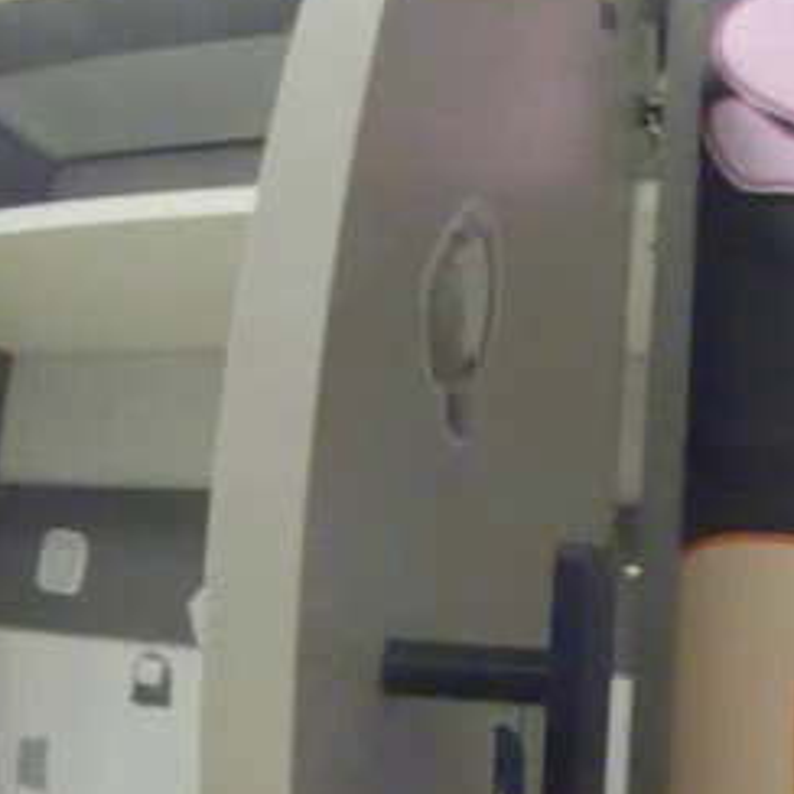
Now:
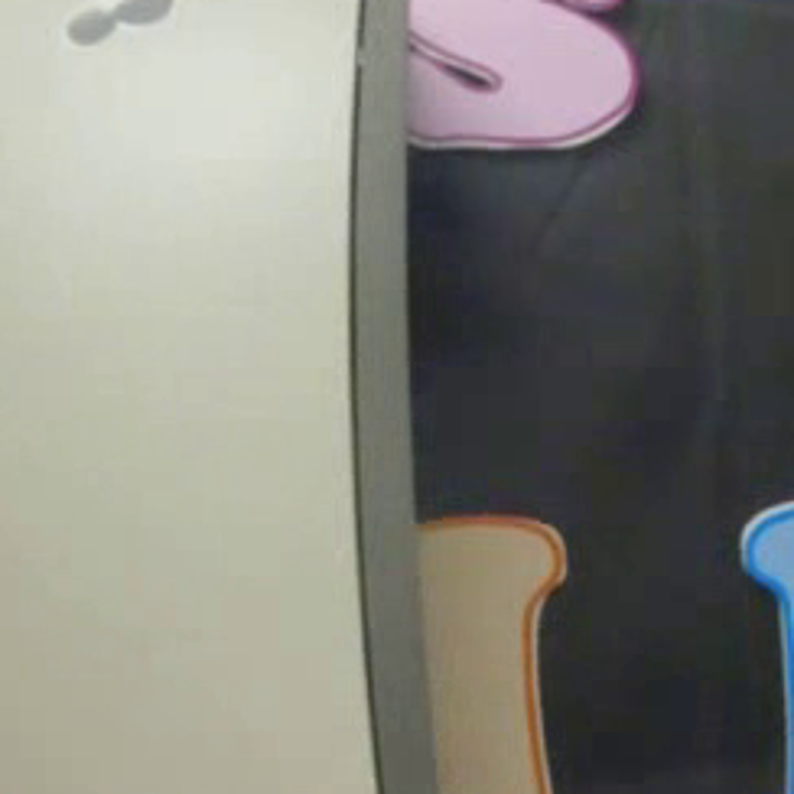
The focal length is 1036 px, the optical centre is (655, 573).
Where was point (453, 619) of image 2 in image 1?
[721, 629]
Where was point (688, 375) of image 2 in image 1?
out of view
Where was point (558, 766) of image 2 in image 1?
out of view
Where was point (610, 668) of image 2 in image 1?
out of view
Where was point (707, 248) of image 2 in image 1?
out of view
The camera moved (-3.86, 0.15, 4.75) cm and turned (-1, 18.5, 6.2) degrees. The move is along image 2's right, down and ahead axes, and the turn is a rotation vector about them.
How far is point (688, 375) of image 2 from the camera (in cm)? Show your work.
In image 1: out of view, so can't triangulate
Depth by eye ≈ 67.8 cm
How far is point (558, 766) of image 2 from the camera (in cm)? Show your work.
In image 1: out of view, so can't triangulate
Depth by eye ≈ 65.5 cm
